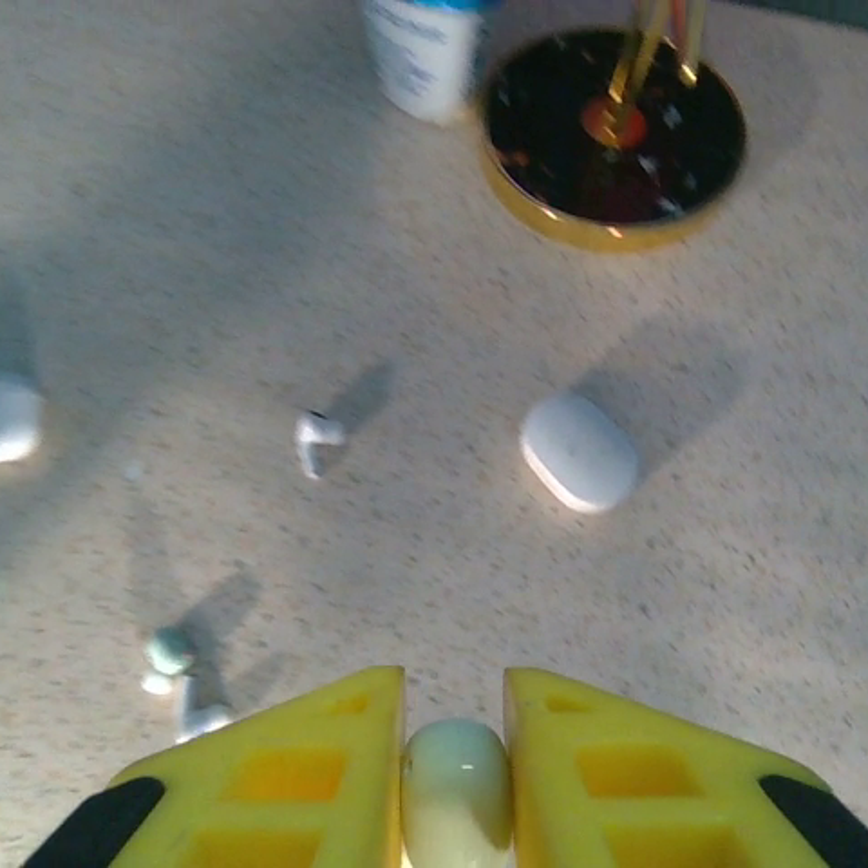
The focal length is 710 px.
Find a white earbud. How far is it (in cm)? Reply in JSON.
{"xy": [317, 433], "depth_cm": 34.4}
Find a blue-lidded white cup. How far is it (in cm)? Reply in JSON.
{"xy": [429, 44], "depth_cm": 36.7}
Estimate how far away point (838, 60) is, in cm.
45.4
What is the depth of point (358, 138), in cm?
42.4
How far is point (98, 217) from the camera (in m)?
0.401
